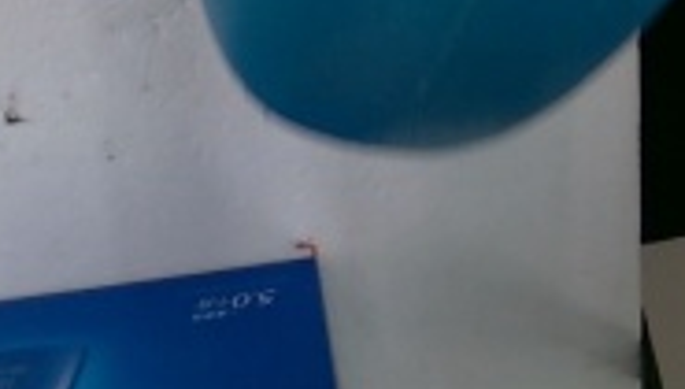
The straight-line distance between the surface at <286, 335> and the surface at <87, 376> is 7.4 centimetres.
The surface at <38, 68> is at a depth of 31.1 centimetres.
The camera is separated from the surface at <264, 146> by 33.5 centimetres.
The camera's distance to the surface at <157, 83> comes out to 31.9 centimetres.
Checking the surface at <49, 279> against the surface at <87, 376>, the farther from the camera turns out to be the surface at <49, 279>.
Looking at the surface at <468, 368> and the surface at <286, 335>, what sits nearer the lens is the surface at <286, 335>.
